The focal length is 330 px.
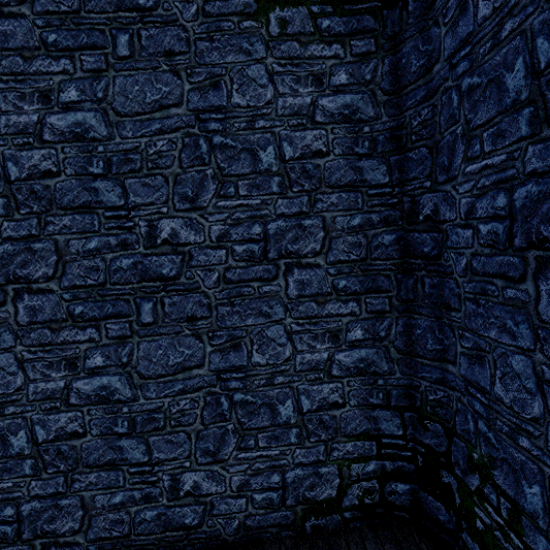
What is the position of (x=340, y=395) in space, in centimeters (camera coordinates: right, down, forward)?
(92, 169, 471)

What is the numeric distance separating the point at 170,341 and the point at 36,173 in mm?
2743

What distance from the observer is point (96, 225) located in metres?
4.36

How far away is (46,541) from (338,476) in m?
4.01

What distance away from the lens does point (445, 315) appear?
3.97 m

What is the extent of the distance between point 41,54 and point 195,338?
4121 mm

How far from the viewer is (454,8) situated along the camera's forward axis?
10.5 feet

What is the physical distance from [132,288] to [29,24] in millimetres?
3546

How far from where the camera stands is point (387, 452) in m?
4.78

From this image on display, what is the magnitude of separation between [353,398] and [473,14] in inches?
182

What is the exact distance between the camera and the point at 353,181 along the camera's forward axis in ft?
14.6

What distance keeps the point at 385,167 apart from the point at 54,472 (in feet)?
19.7

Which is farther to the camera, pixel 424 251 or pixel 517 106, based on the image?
pixel 424 251

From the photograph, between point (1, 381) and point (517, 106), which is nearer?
point (517, 106)

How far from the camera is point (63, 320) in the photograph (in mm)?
4449

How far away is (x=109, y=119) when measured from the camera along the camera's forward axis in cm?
424

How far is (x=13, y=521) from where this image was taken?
4.66m

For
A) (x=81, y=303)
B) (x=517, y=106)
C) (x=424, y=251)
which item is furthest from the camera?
(x=81, y=303)

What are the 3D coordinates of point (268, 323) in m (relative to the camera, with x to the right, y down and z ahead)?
(-0.08, 0.65, 4.58)

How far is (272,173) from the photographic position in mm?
4393

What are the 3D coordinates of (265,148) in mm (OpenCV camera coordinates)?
(-118, -1712, 4359)

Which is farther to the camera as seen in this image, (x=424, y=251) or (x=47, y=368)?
(x=47, y=368)

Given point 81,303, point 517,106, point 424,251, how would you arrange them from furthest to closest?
point 81,303, point 424,251, point 517,106
